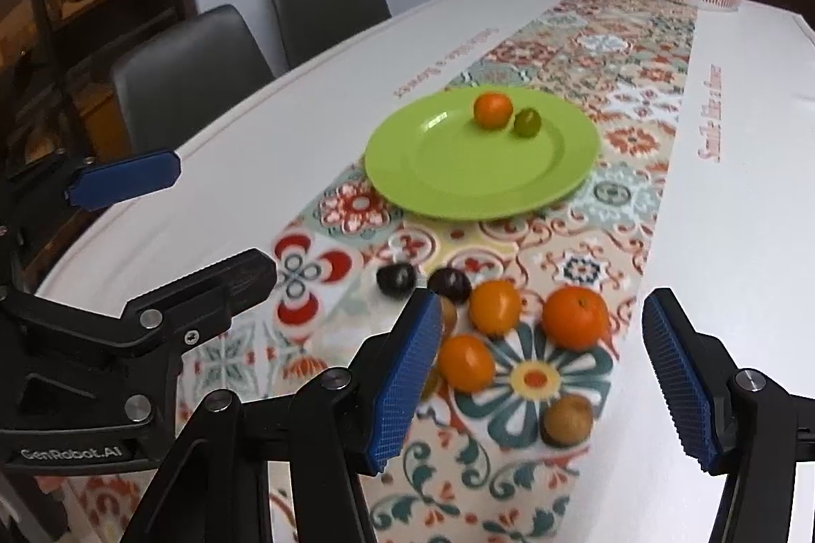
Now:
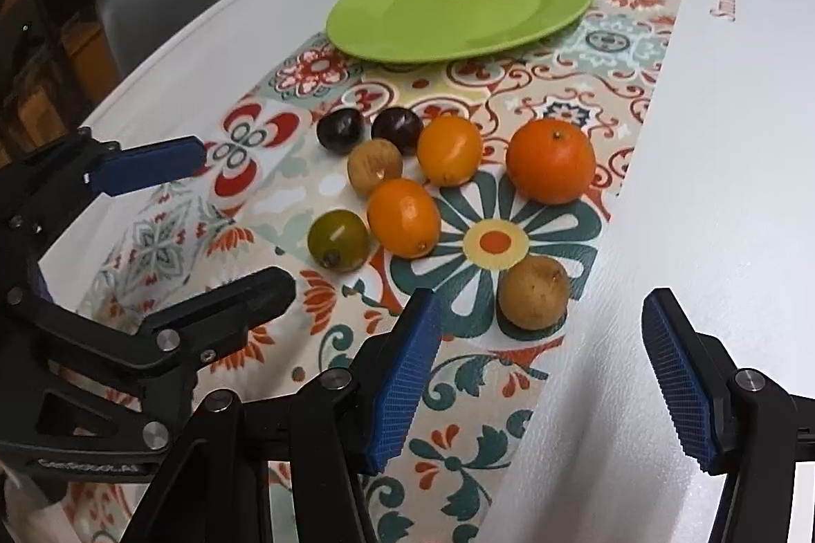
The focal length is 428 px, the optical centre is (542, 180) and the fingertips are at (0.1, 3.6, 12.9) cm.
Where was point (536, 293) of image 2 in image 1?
[574, 421]
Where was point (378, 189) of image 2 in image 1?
[445, 342]
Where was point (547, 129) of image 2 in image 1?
[573, 296]
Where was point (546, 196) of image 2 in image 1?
[572, 345]
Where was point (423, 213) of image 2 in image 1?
[482, 360]
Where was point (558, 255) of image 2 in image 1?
[583, 389]
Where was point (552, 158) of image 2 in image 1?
[578, 320]
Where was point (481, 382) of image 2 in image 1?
[533, 479]
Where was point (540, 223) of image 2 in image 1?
[567, 362]
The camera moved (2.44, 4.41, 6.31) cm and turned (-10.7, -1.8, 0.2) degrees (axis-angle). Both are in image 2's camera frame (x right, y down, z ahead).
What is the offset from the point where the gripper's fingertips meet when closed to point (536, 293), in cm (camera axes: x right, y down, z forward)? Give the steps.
Match in image 1: (574, 421)
Lens distortion: too large to triangulate
Depth by eye ≈ 14.5 cm
Right of the camera = (x - centre x) × depth / focal length = (536 - 542) × 14.5 / 428 = -0.2 cm
Down from the camera = (y - centre y) × depth / focal length = (293 - 180) × 14.5 / 428 = 3.8 cm
From the fingertips = (right, down, depth) - fingertips = (-0.2, 3.8, 14.5) - (0.1, 3.6, 12.9) = (-0.3, 0.2, 1.6) cm
Between the fingers? maybe
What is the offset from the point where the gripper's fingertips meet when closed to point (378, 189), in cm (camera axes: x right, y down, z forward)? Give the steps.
Match in image 1: (445, 342)
Lens distortion: small
Without the rotation = (445, 342) rotated by (10.7, 1.8, -0.2) degrees = (464, 255)
Disparity in x = 464 - 378 = 86 px
Pixels from centre = 464 - 542 = -78 px
Depth = (focal length × move right - pixels from centre × move ahead) / disparity = (428 × 2.44 - (-78) × 6.31) / 86 = (1044.32 - (-492.18)) / 86 = 1536.5 / 86 = 17.9 cm
Right of the camera ≈ -7.2 cm
Down from the camera ≈ 0.4 cm
From the fingertips = (right, down, depth) - fingertips = (-7.2, 0.4, 17.9) - (0.1, 3.6, 12.9) = (-7.3, -3.2, 5.0) cm
Between the fingers? no
